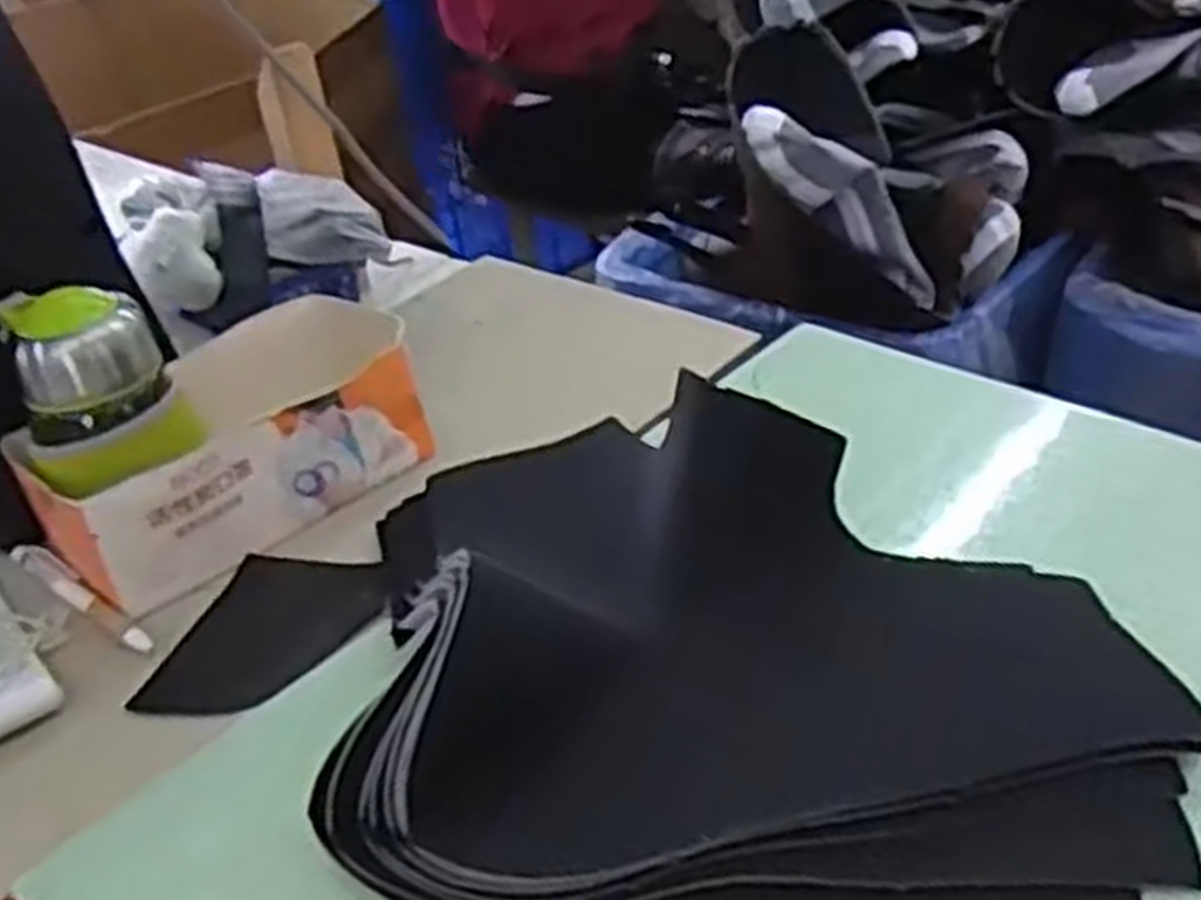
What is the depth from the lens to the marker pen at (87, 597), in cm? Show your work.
Opposite edges: (20, 545), (148, 654)
Real span across the line of sight ≈ 8.4 cm
Span in the image = √((148 − 20)² + (654 − 545)²) = 168 px
Focal length ≈ 1260 px
Distance = focal length × real span ÷ span in the image = 1260 × 8.4 ÷ 168 = 63.0 cm
